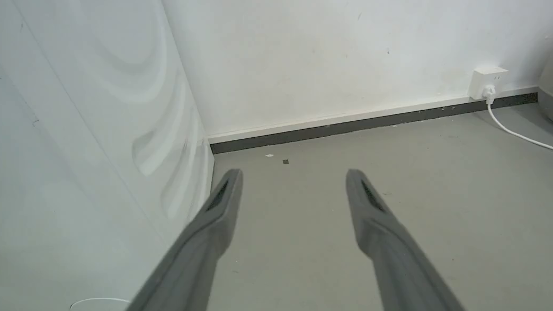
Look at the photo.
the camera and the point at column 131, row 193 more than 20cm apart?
Yes.
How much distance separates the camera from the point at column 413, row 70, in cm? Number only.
76.5
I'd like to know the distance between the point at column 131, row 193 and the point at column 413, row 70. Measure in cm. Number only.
79.0
